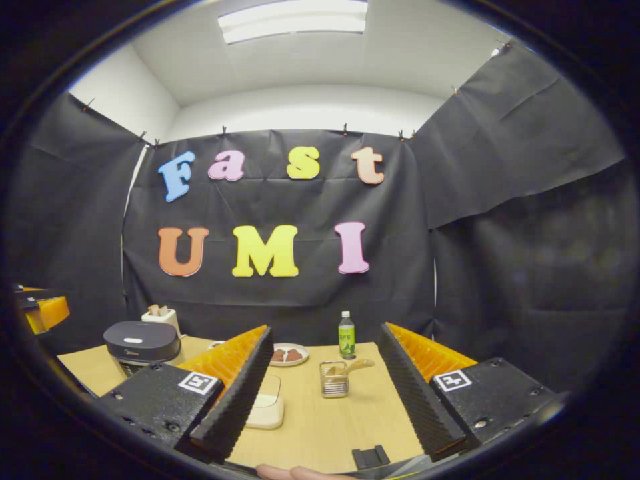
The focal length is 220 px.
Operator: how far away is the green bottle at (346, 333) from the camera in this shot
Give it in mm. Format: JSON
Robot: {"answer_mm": 712}
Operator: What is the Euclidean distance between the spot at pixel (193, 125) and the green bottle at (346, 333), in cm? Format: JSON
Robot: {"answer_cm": 231.8}
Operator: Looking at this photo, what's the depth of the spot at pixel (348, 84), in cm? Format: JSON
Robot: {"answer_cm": 173.3}
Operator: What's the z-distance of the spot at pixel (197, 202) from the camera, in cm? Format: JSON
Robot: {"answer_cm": 106.2}
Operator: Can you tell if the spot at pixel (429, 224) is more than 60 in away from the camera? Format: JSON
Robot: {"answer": false}
